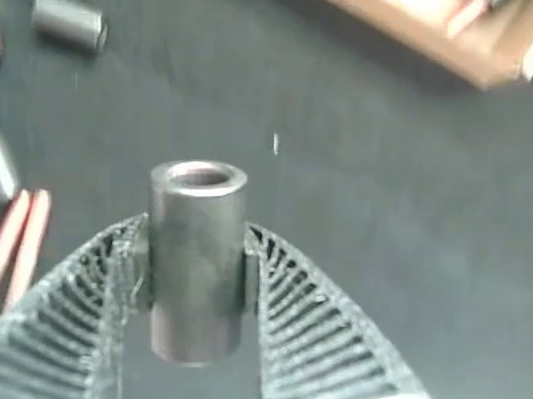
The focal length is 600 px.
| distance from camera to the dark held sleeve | 5 inches |
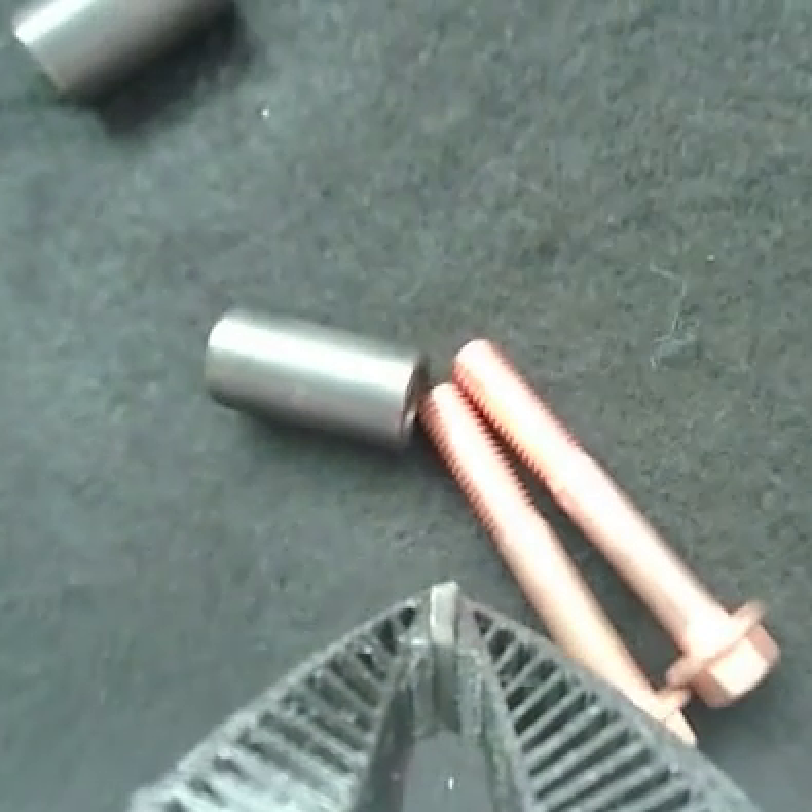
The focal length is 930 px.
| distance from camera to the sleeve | 6 inches |
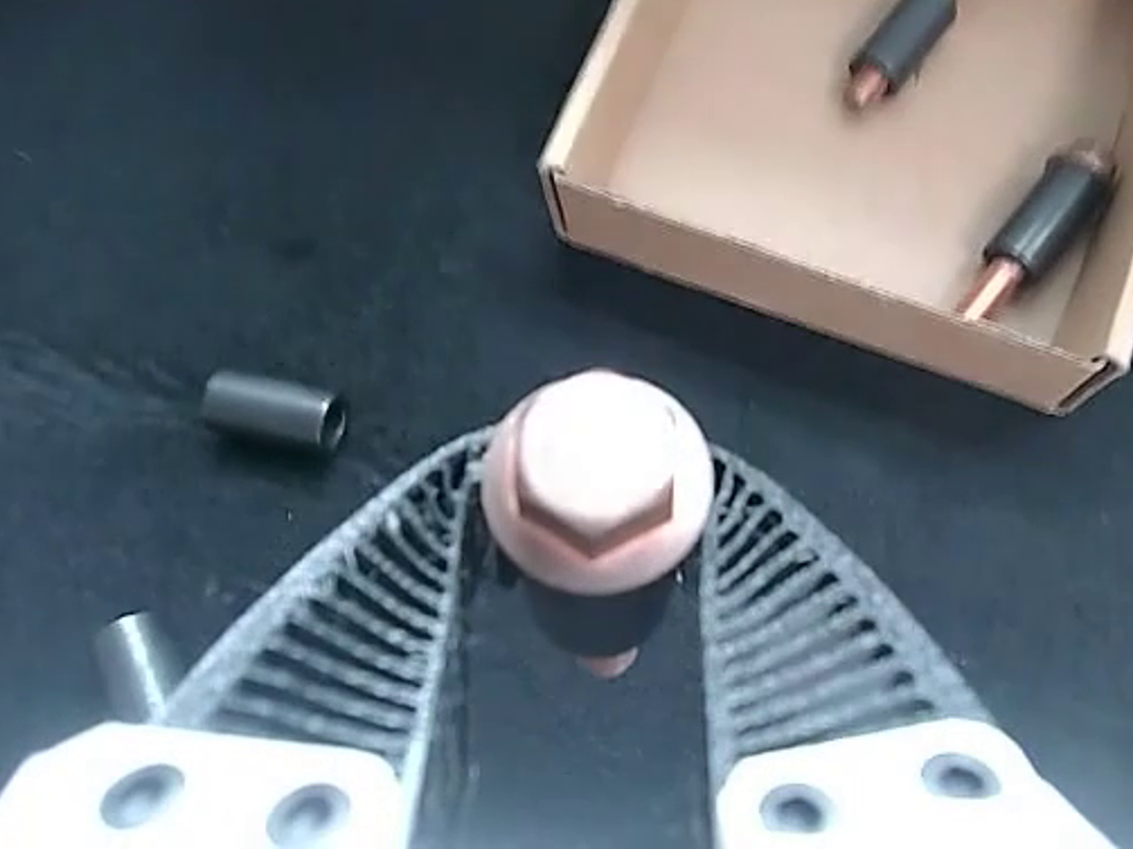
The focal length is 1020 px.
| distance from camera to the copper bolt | 4 inches |
